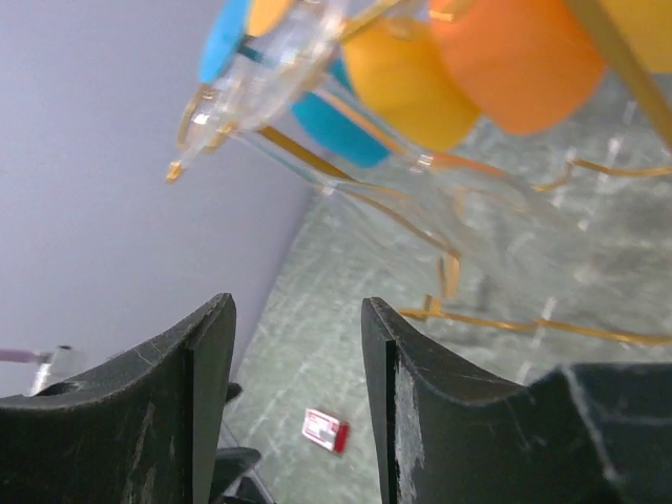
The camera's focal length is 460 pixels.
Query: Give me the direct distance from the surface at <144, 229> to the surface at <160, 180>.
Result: 8.3 cm
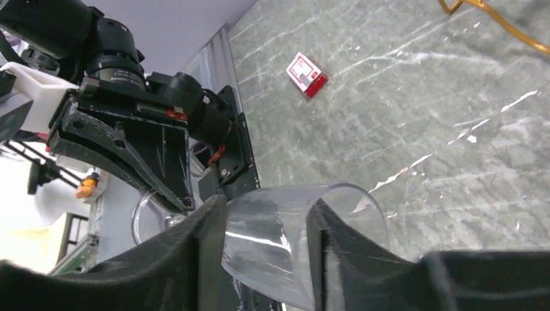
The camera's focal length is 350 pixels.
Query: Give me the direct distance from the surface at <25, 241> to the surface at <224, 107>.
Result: 240.3 cm
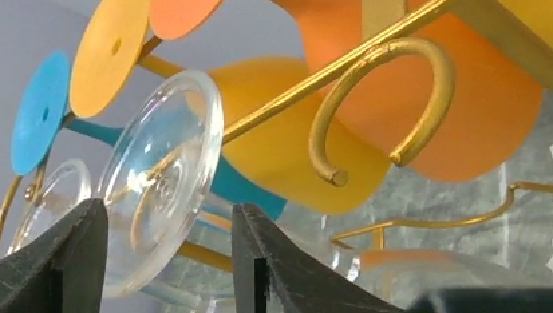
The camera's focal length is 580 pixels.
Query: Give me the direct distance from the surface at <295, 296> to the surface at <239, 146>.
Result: 22.4 cm
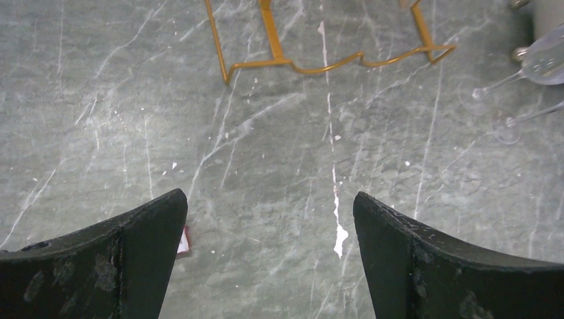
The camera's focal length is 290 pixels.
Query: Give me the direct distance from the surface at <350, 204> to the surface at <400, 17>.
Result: 32.3 cm
